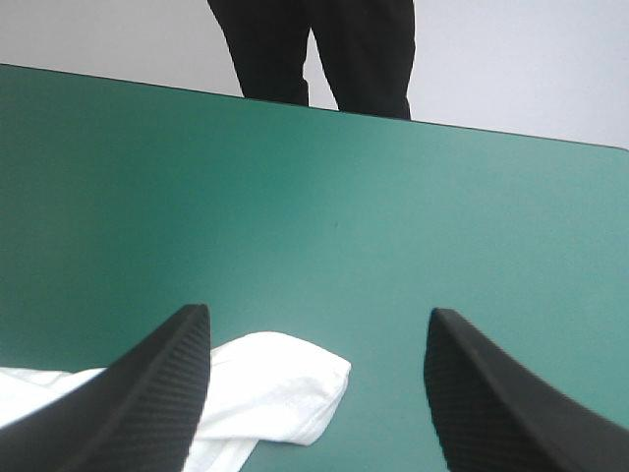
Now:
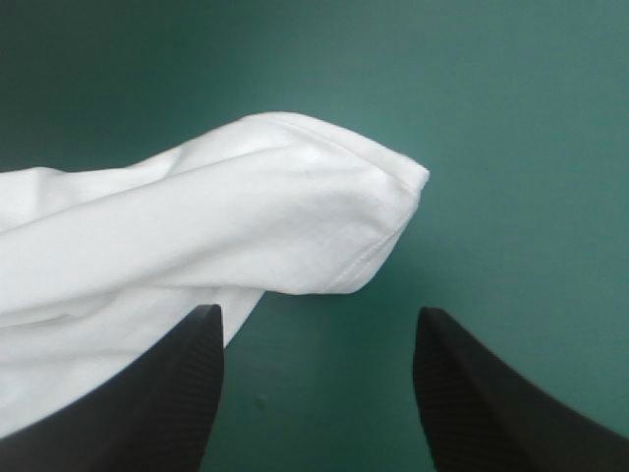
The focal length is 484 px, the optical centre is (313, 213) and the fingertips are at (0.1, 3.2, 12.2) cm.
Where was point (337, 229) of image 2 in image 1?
[301, 399]
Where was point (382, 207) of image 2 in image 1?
[326, 384]
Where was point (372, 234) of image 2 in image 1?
[321, 401]
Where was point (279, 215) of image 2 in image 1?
[268, 389]
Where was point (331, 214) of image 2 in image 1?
[298, 389]
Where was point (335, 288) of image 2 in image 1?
[300, 438]
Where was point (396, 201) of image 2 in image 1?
[334, 380]
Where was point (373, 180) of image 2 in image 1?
[320, 368]
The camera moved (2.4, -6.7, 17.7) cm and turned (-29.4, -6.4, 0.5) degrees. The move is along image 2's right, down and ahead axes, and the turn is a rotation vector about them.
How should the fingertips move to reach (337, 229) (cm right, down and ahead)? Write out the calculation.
In image 1: (301, 399)
Lens distortion: small
Without the rotation = (301, 399) rotated by (29.4, 6.4, -0.5) degrees = (356, 142)
Disparity in y = 142 - 229 = -87 px
Pixels from centre = 142 - 213 = -71 px
Depth = (focal length × move down - pixels from centre × move ahead) / disparity = (484 × (-6.7) - (-71) × 17.7) / (-87) = (-3242.8 - (-1256.7)) / (-87) = -1986.1 / (-87) = 22.8 cm
Right of the camera = (x - centre x) × depth / focal length = (337 - 313) × 22.8 / 484 = 1.1 cm
Down from the camera = (y - centre y) × depth / focal length = (229 - 213) × 22.8 / 484 = 0.8 cm
Offset = (right, down, depth) - fingertips = (1.1, 0.8, 22.8) - (0.1, 3.2, 12.2) = (1.0, -2.4, 10.6) cm
Between the fingers? no
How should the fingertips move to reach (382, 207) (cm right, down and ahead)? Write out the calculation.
In image 1: (326, 384)
Lens distortion: small
Without the rotation = (326, 384) rotated by (29.4, 6.4, -0.5) degrees = (380, 128)
Disparity in y = 128 - 207 = -79 px
Pixels from centre = 128 - 213 = -85 px
Depth = (focal length × move down - pixels from centre × move ahead) / disparity = (484 × (-6.7) - (-85) × 17.7) / (-79) = (-3242.8 - (-1504.5)) / (-79) = -1738.3 / (-79) = 22.0 cm
Right of the camera = (x - centre x) × depth / focal length = (382 - 313) × 22.0 / 484 = 3.1 cm
Down from the camera = (y - centre y) × depth / focal length = (207 - 213) × 22.0 / 484 = -0.3 cm
Offset = (right, down, depth) - fingertips = (3.1, -0.3, 22.0) - (0.1, 3.2, 12.2) = (3.0, -3.5, 9.8) cm
Between the fingers? no
